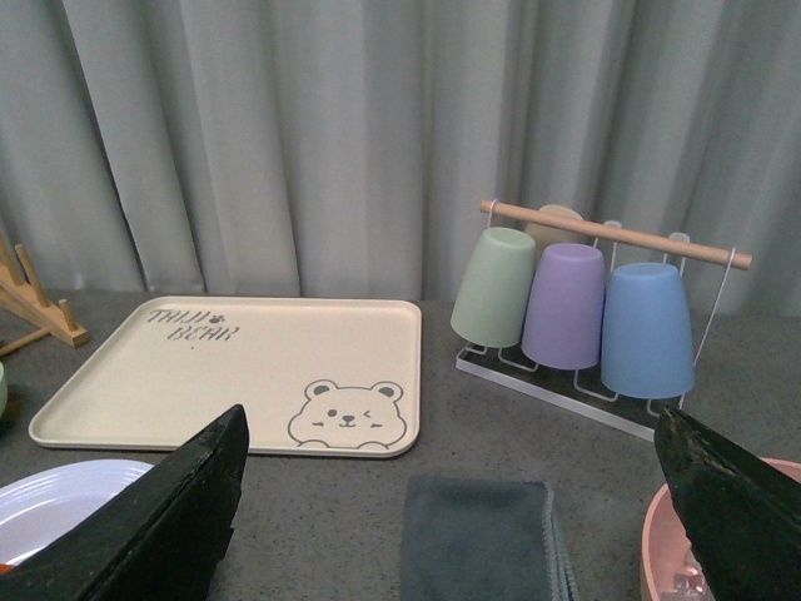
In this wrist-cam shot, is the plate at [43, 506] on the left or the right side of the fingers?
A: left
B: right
A: left

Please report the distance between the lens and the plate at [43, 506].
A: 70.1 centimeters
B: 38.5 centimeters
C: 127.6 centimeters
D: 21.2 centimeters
B: 38.5 centimeters

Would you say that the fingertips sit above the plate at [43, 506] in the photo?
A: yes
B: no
A: yes

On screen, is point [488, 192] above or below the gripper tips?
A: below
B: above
B: above

